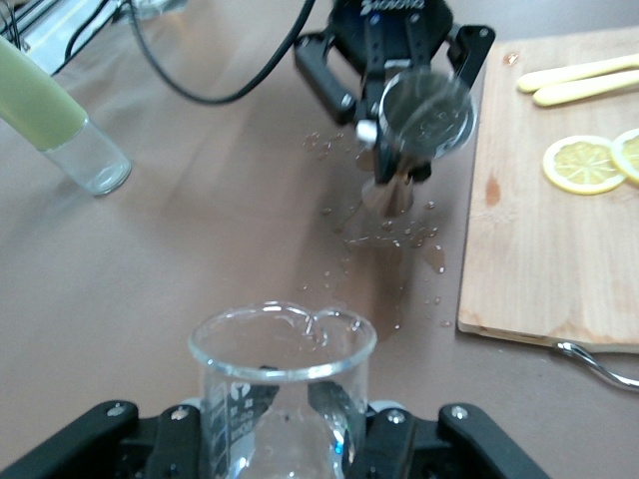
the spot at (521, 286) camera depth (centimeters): 26.6
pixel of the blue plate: blue plate not visible
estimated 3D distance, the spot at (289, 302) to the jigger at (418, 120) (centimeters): 19.4
